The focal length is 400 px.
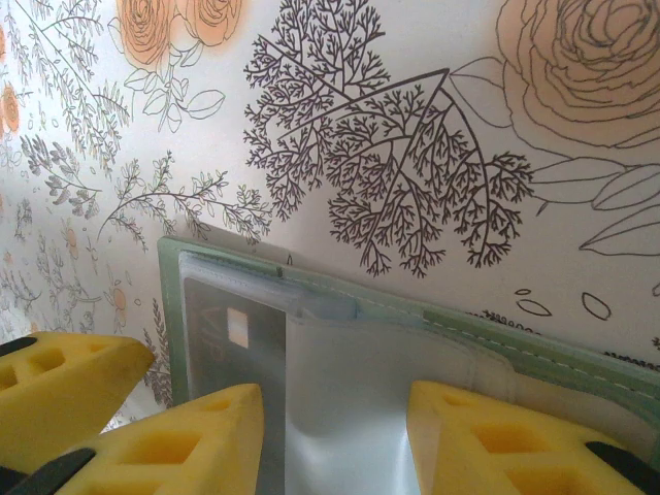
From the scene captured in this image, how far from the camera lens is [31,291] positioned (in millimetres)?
293

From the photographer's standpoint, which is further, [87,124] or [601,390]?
[87,124]

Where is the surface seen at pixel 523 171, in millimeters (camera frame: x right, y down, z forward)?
(35, -14, 74)

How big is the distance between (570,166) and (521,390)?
0.147 feet

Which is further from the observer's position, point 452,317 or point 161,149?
point 161,149

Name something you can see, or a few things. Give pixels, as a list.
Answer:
- clear sleeve (351, 392)

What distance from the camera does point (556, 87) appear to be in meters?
0.07

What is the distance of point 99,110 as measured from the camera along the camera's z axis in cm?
17.7

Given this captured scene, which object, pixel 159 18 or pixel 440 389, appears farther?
pixel 159 18

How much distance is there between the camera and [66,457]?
62mm

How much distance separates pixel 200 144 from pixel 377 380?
0.09 m

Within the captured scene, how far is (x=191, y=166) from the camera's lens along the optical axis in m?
0.14

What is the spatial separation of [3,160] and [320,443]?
1.019 feet

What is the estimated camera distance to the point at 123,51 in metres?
0.16

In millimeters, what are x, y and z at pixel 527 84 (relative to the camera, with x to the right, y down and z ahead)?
(35, -29, 71)

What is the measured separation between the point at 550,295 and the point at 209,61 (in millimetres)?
115

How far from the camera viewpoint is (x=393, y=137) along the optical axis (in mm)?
90

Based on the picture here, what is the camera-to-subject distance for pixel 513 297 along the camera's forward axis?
0.08 m
